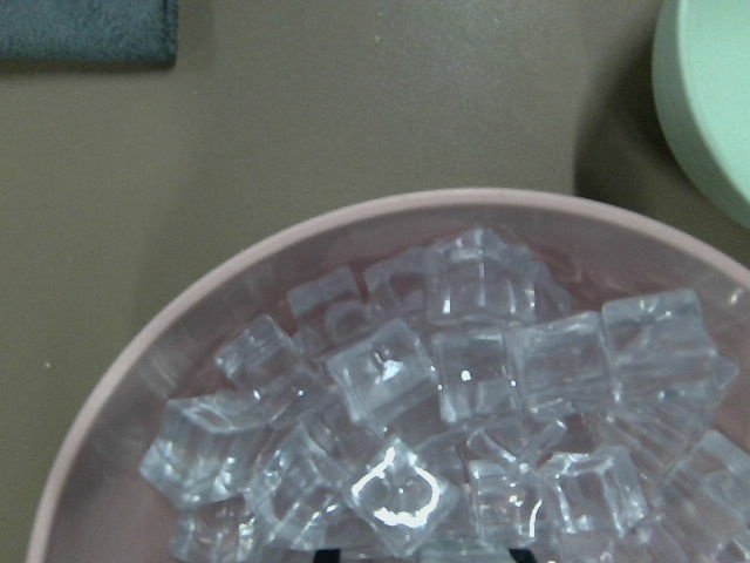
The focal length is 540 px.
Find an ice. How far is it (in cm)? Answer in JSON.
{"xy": [209, 440], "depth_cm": 15.0}
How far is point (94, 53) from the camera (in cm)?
20.3
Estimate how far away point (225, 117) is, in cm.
21.2
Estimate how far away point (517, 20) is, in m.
0.21
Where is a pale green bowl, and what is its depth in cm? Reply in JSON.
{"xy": [701, 46], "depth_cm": 19.8}
